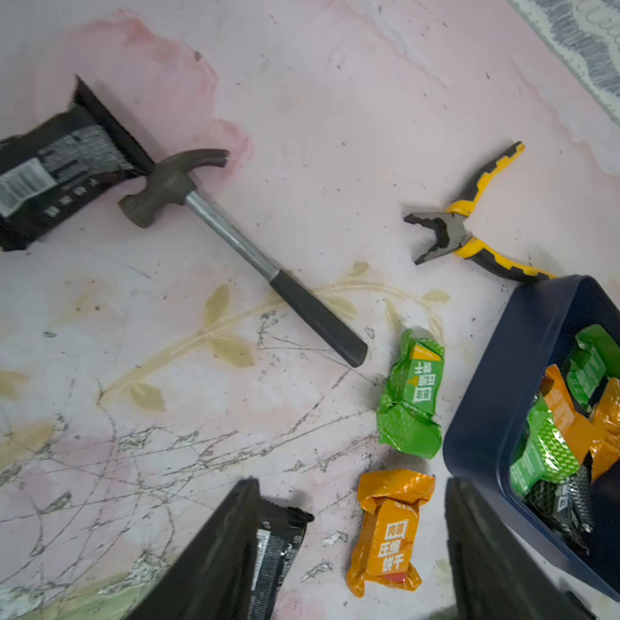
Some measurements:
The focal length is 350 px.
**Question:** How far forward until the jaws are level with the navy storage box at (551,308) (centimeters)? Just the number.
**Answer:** 18.4

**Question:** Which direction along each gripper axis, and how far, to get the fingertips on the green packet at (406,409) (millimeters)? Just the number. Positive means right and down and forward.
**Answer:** 38, 85, 123

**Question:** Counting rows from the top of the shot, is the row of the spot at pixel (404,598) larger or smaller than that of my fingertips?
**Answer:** larger

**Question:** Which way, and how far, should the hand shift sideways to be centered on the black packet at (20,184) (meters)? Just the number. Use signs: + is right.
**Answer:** -0.151

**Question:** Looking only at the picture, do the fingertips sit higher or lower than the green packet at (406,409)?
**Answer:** lower

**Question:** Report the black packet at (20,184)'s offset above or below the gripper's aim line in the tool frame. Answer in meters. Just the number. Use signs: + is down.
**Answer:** -0.061

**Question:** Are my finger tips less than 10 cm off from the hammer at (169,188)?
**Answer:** no

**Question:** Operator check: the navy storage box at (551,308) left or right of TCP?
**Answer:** right

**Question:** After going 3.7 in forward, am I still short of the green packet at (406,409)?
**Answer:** yes

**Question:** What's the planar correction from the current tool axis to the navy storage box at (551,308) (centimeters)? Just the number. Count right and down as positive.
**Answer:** 15.9, 4.2

